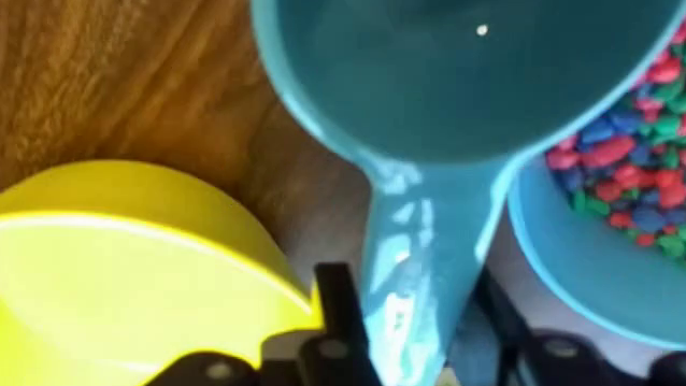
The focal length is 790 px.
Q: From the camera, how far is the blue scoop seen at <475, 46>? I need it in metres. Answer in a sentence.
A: In this image, the depth of the blue scoop seen at <475, 46> is roughly 0.131m.
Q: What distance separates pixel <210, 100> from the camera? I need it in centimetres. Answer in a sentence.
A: The z-distance from the camera to pixel <210, 100> is 27.0cm.
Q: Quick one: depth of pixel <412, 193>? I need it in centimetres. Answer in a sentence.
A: The depth of pixel <412, 193> is 13.4cm.
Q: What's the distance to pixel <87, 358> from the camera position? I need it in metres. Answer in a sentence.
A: The distance between the lens and pixel <87, 358> is 0.346m.
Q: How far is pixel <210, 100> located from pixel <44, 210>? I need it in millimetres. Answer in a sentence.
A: distance from pixel <210, 100> to pixel <44, 210> is roughly 74mm
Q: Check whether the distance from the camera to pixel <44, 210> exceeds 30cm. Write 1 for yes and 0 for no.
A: 0
